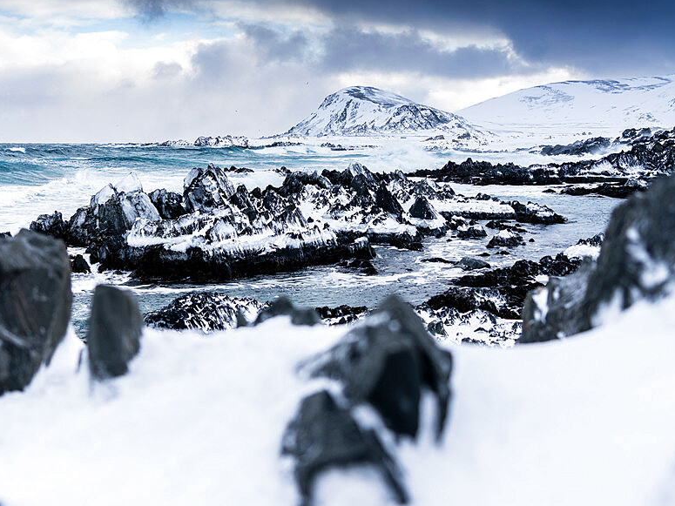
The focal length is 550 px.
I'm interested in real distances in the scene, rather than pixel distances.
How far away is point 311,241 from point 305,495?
17.0 metres

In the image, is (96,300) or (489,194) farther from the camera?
(489,194)

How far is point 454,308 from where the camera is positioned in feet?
41.4

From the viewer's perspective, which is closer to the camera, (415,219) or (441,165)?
(415,219)

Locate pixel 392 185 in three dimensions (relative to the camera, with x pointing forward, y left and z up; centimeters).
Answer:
(3010, -294, 361)

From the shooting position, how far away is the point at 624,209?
16.8 feet

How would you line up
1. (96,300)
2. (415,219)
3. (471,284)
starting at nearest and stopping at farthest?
(96,300) → (471,284) → (415,219)

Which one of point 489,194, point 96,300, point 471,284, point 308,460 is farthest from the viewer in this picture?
point 489,194

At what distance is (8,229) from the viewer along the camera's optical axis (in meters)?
22.3

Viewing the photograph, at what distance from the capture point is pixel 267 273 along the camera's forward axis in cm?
1856

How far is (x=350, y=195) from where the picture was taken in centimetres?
2784

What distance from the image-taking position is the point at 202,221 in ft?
64.1

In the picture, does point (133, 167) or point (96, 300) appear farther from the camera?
point (133, 167)

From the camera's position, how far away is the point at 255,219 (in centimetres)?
2016

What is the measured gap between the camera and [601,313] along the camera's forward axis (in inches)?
189

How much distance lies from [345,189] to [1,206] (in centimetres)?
1844

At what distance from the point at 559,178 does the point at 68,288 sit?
52284 mm

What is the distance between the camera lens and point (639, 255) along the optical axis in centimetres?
473

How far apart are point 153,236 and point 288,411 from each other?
16.4 metres

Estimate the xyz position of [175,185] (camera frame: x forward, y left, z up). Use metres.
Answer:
(38.61, 11.45, 4.74)

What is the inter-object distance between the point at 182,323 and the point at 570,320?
674 centimetres

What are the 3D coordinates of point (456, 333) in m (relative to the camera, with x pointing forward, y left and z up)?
(10.65, -2.26, -1.54)

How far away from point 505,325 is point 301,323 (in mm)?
7040
